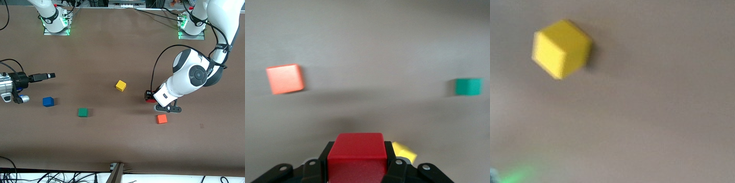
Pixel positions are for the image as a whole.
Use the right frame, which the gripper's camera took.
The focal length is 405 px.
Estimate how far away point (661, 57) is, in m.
0.453
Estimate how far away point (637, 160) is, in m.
0.585
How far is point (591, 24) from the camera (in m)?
0.502
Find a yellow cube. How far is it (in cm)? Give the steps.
Pixel: (562, 48)
Opposite edges: (542, 29), (581, 68)
Apparent size = sqrt((581 - 542)**2 + (68 - 29)**2) = 55 px
True size ~ 7.1 cm
Distance = focal length * true size / apparent size = 405 * 7.1 / 55 = 52.3 cm
